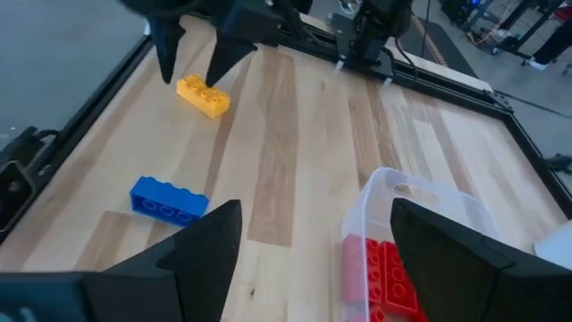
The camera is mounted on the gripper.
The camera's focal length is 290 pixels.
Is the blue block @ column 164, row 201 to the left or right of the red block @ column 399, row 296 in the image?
Left.
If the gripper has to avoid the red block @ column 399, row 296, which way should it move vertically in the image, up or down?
Up.
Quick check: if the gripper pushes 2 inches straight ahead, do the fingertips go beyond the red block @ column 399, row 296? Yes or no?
No.
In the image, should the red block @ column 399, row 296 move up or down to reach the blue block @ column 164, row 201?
Up.
